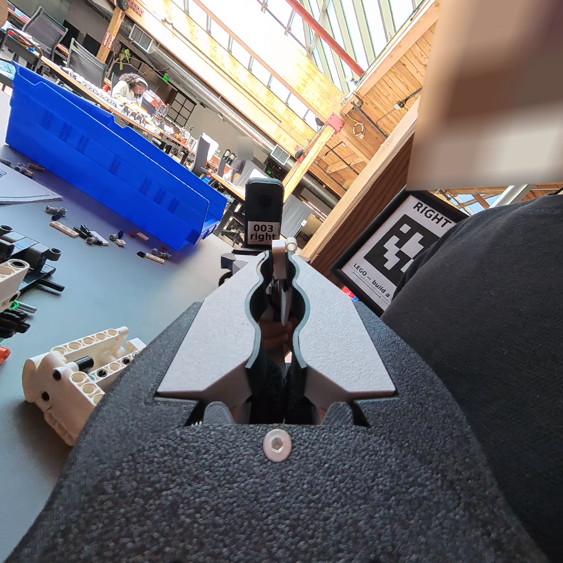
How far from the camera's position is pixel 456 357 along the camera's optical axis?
21.8cm

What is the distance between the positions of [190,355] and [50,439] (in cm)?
11.5

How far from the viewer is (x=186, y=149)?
4.204 meters

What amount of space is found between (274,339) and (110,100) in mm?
3577

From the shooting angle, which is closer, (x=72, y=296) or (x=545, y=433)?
(x=545, y=433)

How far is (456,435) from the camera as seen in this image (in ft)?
0.181

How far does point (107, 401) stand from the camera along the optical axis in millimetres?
61

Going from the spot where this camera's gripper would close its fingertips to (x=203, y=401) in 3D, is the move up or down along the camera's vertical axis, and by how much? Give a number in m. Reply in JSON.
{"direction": "down", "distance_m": 0.046}

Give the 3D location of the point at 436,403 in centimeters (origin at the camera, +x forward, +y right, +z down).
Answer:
(6.2, 4.0, 3.2)

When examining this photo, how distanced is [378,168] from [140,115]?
351.6cm

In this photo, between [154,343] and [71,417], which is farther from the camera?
[71,417]

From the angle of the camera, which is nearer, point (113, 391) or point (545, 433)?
point (113, 391)

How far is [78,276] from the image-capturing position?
0.218 metres

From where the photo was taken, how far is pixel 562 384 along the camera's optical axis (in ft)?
0.520

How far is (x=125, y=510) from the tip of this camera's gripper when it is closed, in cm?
12.7

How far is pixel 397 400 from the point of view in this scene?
0.062m

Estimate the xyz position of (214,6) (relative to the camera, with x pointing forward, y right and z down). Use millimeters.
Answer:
(4114, -1162, -4788)

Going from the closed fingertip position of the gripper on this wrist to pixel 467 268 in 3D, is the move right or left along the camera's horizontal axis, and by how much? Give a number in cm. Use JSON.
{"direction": "right", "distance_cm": 20.4}

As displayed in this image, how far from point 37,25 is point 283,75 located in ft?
11.565

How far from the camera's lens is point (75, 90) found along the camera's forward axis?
7.447 ft

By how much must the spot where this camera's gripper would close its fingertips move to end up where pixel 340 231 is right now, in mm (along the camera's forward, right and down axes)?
(640, 199, -152)

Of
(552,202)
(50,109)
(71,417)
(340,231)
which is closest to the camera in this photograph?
(71,417)

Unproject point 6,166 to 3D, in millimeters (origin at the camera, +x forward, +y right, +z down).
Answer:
(284, -331, -138)

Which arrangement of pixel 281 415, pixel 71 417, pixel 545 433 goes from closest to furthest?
pixel 281 415 → pixel 71 417 → pixel 545 433

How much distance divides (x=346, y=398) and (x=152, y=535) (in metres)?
0.047

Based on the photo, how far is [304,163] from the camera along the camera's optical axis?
4976 millimetres

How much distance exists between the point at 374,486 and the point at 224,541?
0.028 m
